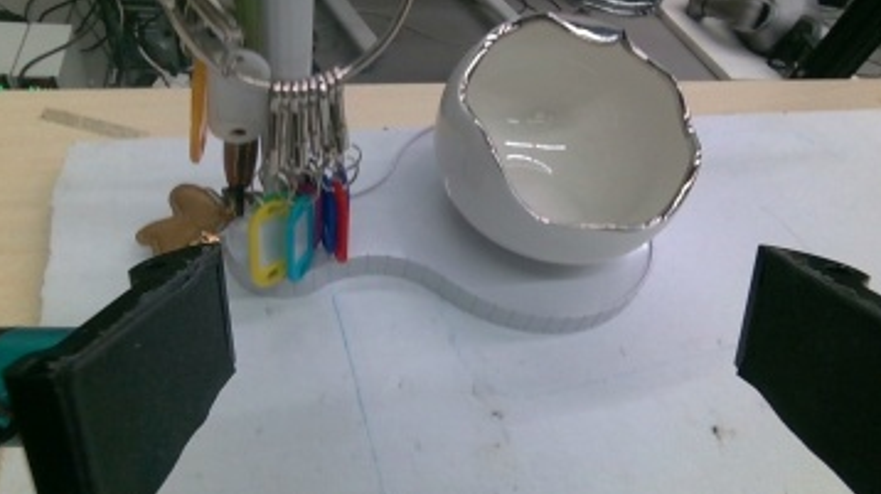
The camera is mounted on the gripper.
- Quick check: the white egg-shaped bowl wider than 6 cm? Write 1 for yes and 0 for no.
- 1
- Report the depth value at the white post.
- about 18.0 cm
